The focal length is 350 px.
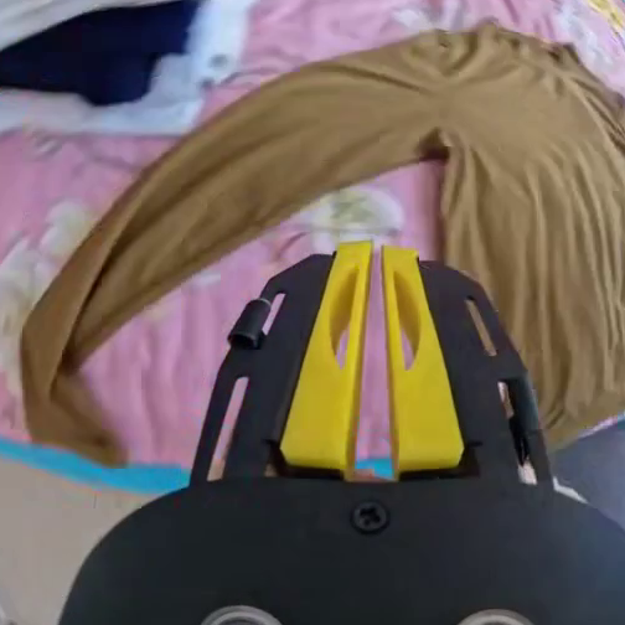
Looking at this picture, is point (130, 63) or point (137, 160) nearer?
point (130, 63)

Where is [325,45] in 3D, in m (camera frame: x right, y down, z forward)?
(0.002, -0.303, 0.325)

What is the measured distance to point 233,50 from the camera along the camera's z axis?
0.941 ft

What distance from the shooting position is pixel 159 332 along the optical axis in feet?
0.94

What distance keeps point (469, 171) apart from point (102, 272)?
373 millimetres

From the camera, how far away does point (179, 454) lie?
0.29 meters

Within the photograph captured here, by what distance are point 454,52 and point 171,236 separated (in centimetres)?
42.2

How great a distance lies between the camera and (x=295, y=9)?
0.32m

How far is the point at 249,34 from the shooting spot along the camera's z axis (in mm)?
311

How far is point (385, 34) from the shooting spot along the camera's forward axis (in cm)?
34.2

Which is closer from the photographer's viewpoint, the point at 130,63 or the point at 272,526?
the point at 272,526

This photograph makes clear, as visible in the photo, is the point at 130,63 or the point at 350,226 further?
the point at 350,226

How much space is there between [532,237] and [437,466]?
37.6 centimetres

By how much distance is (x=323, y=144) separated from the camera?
1.010 feet

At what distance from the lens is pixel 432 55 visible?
0.34 metres

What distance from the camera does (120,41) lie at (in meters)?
0.19

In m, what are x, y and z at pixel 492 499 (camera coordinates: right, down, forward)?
(0.028, 0.033, 0.050)

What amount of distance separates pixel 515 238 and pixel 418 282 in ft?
1.03

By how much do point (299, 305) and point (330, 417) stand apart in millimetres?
34

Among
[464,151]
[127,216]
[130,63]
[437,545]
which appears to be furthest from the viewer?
[464,151]

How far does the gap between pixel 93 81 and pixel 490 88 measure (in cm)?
46.2

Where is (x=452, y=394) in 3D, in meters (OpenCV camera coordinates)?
(0.030, 0.019, 0.072)

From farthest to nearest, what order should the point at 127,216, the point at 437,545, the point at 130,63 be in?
the point at 127,216, the point at 130,63, the point at 437,545
